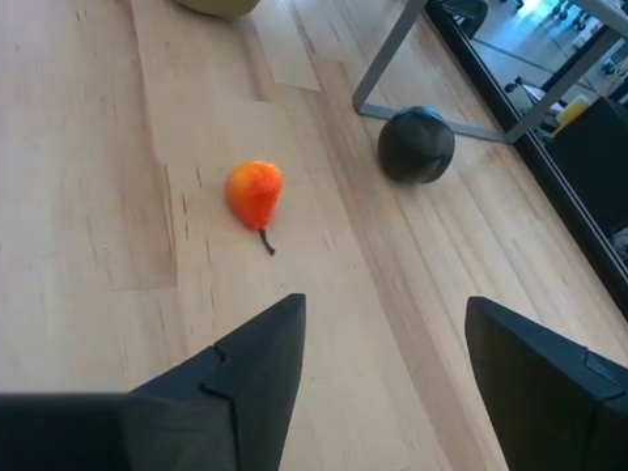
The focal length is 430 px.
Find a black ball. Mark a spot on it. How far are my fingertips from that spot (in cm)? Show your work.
Where the fingertips would meet: at (395, 310), depth ≈ 10.9 cm
Black ball: at (418, 136), depth ≈ 30.1 cm
Ahead = object depth − fingertip depth = 30.1 − 10.9 = 19.2 cm
Right of the fingertips ≈ 3.5 cm
Down from the fingertips ≈ -9.1 cm
Distance = √(ahead² + right² + down²) = √(19.2² + 3.5² + (-9.1)²) = 21.5 cm
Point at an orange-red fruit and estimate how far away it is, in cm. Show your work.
Position in the image: (255, 178)
Edge pixels: (241, 221), (261, 162)
Span in pixels = √((261 − 241)² + (221 − 162)²) = 62 px
Actual span ≈ 3.3 cm
Depth = focal length × actual span ÷ span in pixels = 430 × 3.3 ÷ 62 = 22.9 cm
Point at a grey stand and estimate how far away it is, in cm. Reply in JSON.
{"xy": [607, 37], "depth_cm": 38.9}
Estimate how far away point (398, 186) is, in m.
0.32
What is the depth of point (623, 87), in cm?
263.2
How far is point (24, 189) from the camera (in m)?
0.18
